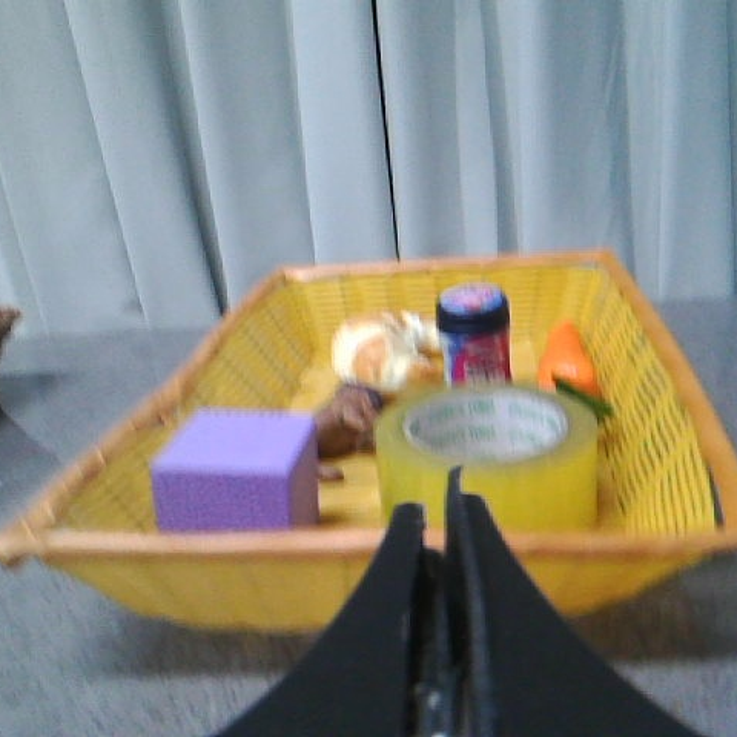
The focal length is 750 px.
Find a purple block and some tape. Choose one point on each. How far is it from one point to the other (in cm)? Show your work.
Purple block: at (235, 469), depth ~ 32.9 cm
Tape: at (525, 479), depth ~ 32.9 cm
Difference in the image plane ~ 12.6 cm
Depth difference = 32.9 - 32.9 = 0.0 cm
Distance = sqrt(difference in the image plane**2 + depth difference**2) = sqrt(12.6**2 + 0.0**2) = 12.6 cm
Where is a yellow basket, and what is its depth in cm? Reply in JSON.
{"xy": [679, 502], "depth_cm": 32.3}
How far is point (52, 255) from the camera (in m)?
0.811
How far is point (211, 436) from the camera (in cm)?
35.1
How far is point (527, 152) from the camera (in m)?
0.735
